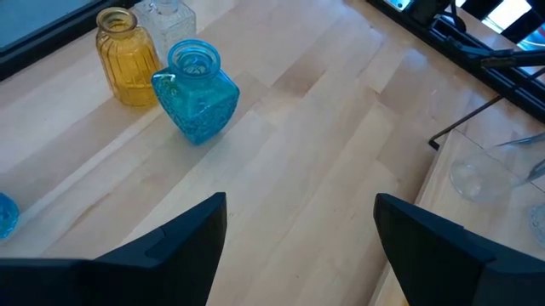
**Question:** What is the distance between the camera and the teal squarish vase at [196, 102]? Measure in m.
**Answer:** 0.270 m.

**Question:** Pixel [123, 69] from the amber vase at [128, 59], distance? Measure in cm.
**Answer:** 1.3 cm.

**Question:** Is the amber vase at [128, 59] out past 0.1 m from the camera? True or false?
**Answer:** True.

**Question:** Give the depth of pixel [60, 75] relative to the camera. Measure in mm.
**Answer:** 347 mm.

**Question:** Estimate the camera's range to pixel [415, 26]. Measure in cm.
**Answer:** 53.6 cm.

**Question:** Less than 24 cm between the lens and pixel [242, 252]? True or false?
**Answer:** False.

